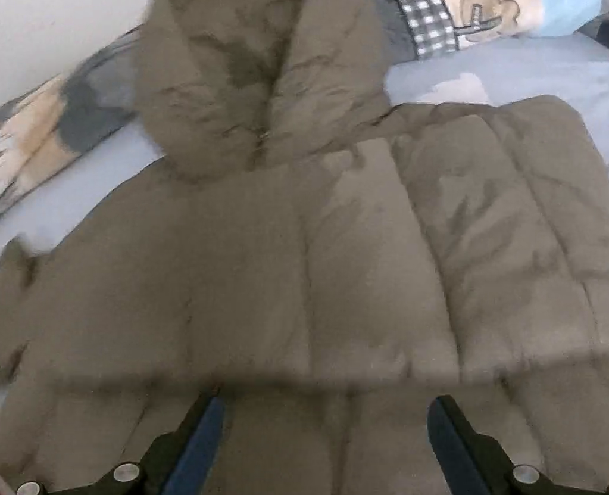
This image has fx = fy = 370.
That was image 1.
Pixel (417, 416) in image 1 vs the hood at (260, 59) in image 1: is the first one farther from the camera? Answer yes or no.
no

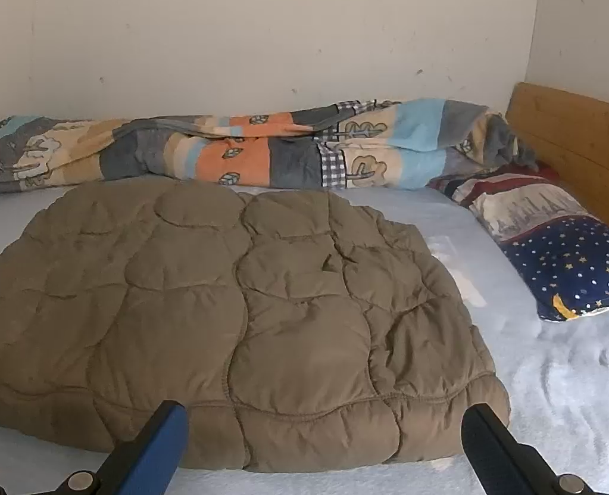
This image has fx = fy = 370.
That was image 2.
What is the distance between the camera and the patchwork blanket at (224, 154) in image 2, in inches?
about 32.0 inches

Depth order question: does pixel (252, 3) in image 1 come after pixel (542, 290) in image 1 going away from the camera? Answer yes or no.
yes

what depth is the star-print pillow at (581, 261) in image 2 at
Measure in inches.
about 20.0 inches

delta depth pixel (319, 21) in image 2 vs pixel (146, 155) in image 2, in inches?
about 10.8 inches

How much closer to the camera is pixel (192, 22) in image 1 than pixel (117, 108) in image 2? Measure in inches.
33.7 inches

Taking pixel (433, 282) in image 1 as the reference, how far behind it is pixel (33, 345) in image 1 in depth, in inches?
about 2.9 inches

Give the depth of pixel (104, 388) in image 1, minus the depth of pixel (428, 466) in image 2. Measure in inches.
-1.6 inches

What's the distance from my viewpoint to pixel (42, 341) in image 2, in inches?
about 8.6 inches

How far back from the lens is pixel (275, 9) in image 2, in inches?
about 42.2 inches

